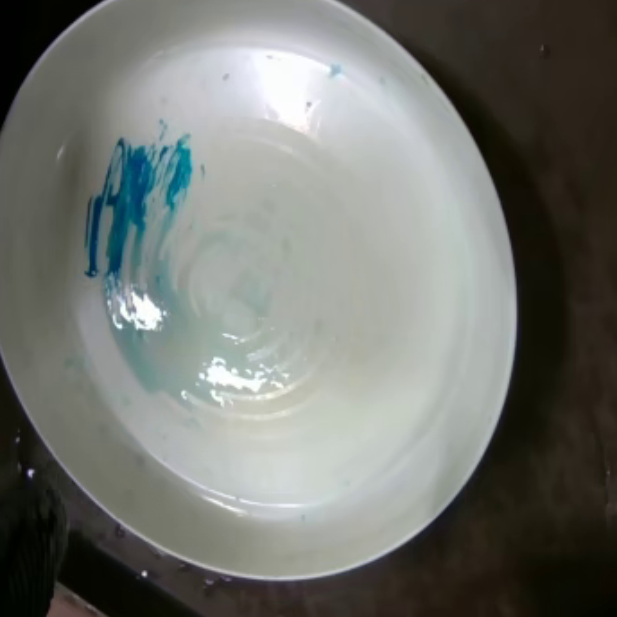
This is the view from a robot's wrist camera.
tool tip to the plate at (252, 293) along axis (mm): 101
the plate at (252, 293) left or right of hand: left
